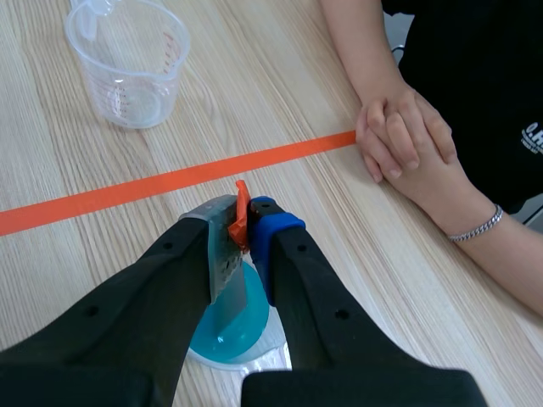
Prompt: please estimate depth for point (237,154)
Response: Roughly 35.9 cm

Prompt: Let me know the depth of point (86,97).
Response: Roughly 32.6 cm

Prompt: Compute the depth of point (247,145) in camera coordinates.
Response: Roughly 36.9 cm

Prompt: Is point (25,21) less than 70 cm out from the lens? Return a boolean.
Response: True

Prompt: what depth is point (506,230) at
Response: Roughly 37.0 cm

Prompt: How long would a straight line from point (380,245) to point (506,230) be?
Response: Roughly 14.5 cm

Prompt: State how much farther from the camera point (380,245) is than point (209,381).
Response: Roughly 11.5 cm

Prompt: distance point (209,381) and point (86,97)
Response: Roughly 28.8 cm

